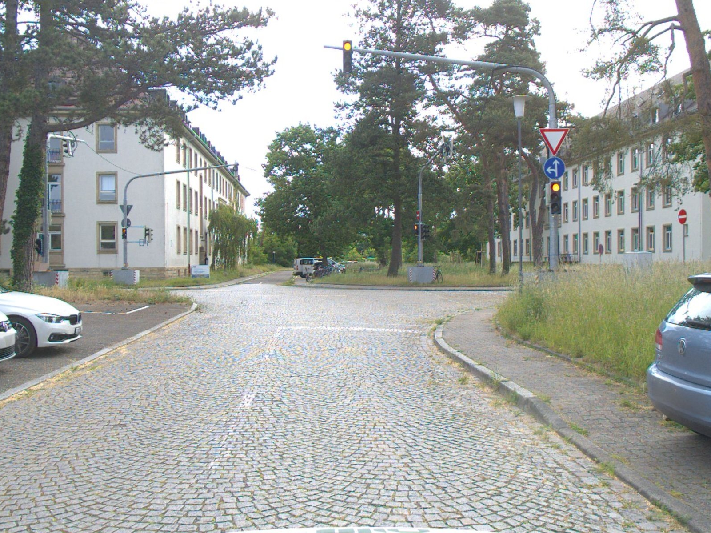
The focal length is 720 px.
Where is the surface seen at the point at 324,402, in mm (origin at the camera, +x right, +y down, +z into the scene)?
(-333, 1404, 7752)

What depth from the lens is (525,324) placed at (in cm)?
1308

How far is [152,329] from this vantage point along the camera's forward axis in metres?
16.7

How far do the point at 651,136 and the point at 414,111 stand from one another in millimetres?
31426

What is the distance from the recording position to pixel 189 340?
14237 mm

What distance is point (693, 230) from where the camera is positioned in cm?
5598

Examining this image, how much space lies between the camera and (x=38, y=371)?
10443mm

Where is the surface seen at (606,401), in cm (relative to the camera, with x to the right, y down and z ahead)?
(261, 134, 757)

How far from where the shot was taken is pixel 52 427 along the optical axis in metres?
6.73

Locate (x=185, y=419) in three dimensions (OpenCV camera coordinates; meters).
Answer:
(-1.67, 1.43, 6.99)

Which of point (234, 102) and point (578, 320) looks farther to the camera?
point (234, 102)

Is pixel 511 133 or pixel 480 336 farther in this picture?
pixel 511 133

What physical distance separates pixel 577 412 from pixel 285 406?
2990 millimetres

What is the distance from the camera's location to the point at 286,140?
62.3 meters

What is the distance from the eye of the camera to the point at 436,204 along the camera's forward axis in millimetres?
44620

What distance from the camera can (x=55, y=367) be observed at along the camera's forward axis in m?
10.8

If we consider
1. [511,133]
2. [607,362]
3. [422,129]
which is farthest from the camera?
[422,129]

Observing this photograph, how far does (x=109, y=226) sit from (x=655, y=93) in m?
43.1

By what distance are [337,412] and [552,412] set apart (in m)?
2.14

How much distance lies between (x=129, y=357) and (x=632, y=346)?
7880 mm

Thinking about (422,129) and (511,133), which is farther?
(422,129)

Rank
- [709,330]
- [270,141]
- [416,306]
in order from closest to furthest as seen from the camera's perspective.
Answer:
[709,330] → [416,306] → [270,141]

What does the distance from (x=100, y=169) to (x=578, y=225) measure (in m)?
51.1
